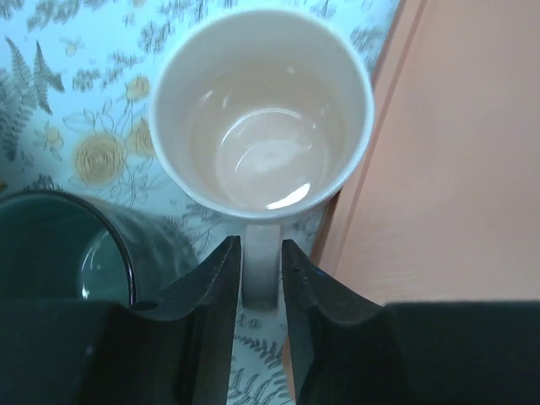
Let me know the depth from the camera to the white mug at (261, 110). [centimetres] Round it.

approximately 17 cm

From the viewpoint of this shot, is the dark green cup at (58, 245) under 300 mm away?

yes

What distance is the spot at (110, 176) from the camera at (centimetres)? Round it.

approximately 23 cm

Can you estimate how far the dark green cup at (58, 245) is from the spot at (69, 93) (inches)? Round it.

approximately 5 in

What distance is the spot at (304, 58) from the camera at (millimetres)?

approximately 145 mm

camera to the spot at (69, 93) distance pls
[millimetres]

approximately 243 mm

